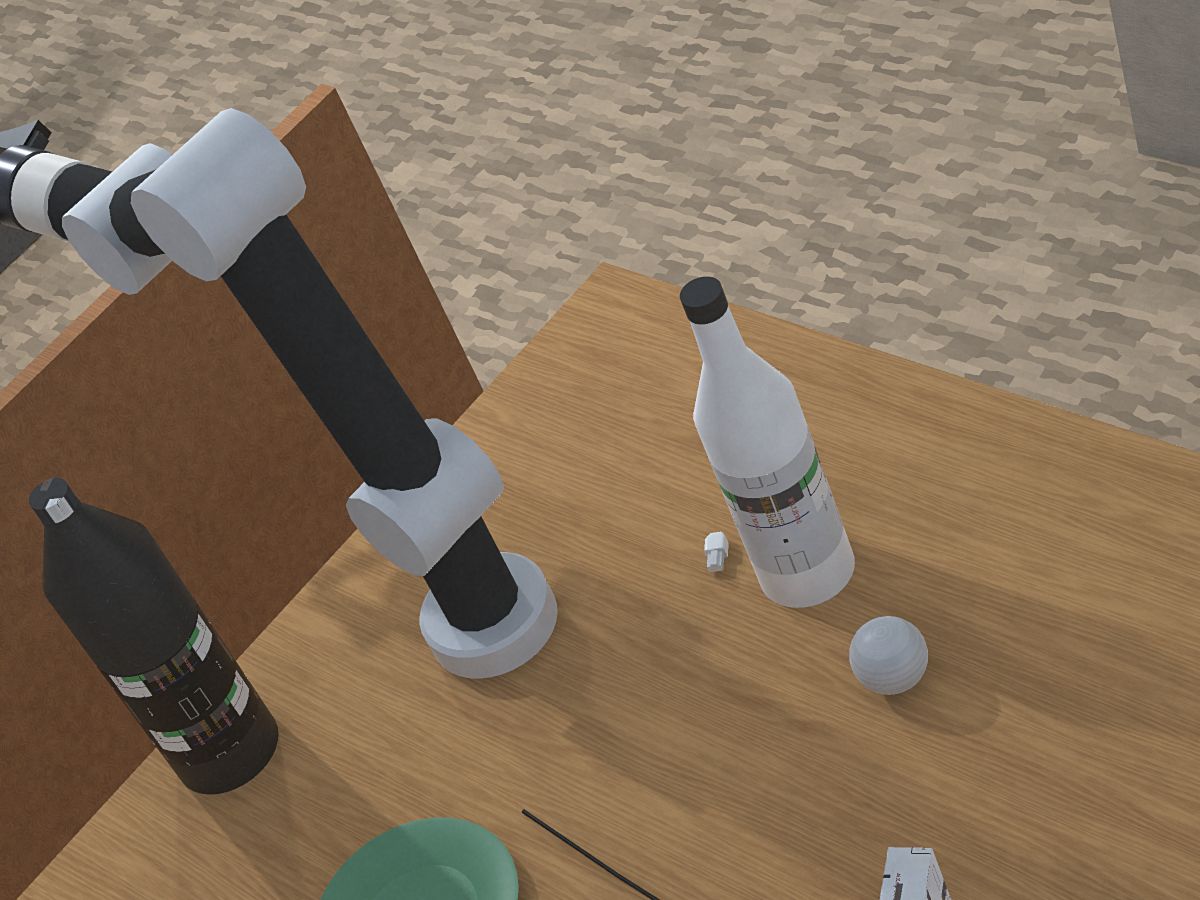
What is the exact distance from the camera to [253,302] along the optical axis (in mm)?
1639

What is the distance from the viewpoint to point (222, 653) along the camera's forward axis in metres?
1.805

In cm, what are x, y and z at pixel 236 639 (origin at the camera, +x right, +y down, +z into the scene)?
(-36.7, 19.1, 238.4)

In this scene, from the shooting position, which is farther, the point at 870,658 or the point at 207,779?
the point at 207,779

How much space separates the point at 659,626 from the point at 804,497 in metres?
0.181

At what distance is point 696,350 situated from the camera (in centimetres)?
203.7

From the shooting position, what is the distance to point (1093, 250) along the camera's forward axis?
9.644 ft

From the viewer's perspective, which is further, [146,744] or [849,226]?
[849,226]

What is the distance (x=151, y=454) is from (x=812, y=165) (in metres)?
1.285

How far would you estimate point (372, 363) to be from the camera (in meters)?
1.693

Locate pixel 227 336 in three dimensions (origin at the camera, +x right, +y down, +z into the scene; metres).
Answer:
(-0.356, -0.109, 2.257)

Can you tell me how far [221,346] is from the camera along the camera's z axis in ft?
7.398

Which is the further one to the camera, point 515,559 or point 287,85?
point 287,85

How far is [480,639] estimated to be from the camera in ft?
6.018

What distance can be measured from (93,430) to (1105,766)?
100.7cm

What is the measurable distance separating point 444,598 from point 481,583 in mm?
32

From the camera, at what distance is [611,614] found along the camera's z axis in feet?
6.095
